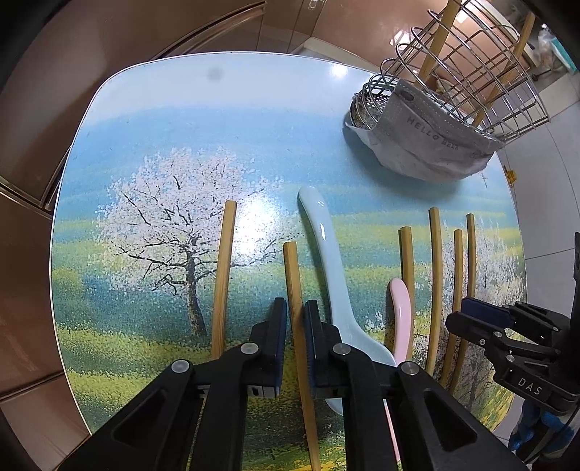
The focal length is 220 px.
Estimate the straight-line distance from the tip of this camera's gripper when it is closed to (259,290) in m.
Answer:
0.024

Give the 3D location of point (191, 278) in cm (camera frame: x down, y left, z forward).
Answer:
(2.0, 6.5, 12.9)

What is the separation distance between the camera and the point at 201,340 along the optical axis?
123mm

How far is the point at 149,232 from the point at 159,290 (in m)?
0.040

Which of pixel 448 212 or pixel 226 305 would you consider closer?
pixel 226 305

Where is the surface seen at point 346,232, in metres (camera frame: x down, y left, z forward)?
(-0.011, -0.037, 0.158)

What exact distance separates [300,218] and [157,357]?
0.451ft

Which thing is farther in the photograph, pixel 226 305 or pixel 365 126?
pixel 365 126

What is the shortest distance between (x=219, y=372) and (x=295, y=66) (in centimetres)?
26.4

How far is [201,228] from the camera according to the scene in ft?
0.447

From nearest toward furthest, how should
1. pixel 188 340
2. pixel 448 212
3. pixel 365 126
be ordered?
pixel 188 340
pixel 365 126
pixel 448 212

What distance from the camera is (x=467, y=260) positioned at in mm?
177

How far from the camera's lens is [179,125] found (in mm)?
144

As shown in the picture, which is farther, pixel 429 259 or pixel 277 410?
pixel 429 259

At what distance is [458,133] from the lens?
10.3 centimetres

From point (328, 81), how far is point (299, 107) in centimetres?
6.0

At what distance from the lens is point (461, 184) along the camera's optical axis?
192 millimetres

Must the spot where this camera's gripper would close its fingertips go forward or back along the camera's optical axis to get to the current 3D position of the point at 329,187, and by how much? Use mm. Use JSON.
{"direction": "forward", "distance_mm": 32}

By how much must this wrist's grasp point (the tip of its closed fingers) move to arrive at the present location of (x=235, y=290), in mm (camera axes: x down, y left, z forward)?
(-7, 36, 4)

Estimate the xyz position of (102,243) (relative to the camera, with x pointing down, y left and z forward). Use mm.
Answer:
(-2, 136, 115)

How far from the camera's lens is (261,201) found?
149 mm

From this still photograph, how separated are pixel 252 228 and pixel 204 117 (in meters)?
0.104

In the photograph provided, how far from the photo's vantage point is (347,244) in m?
0.157

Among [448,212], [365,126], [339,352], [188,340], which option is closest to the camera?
[339,352]

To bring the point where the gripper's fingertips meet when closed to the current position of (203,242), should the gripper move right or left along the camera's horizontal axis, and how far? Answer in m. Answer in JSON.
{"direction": "left", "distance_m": 0.057}

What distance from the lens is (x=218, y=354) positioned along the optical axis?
4.74 inches
